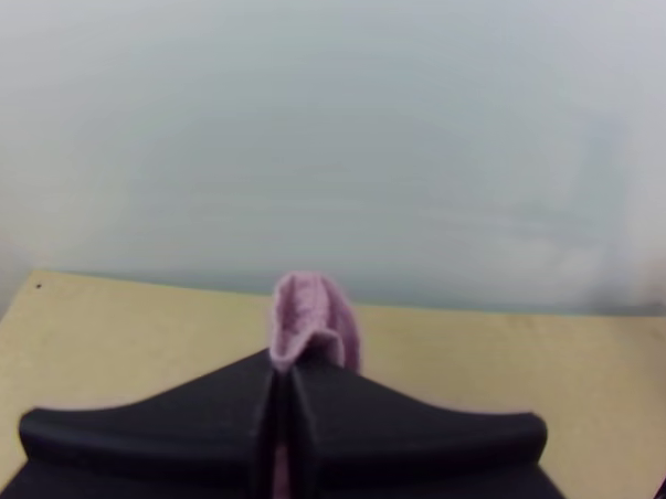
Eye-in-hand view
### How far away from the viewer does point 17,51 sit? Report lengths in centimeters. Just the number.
21.5

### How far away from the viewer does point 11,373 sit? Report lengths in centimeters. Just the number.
25.4

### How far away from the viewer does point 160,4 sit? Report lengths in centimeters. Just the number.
22.8

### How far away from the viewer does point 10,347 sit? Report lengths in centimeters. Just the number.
27.4

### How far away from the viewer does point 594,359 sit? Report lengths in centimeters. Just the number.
38.6

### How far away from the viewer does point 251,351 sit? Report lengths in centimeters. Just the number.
33.7

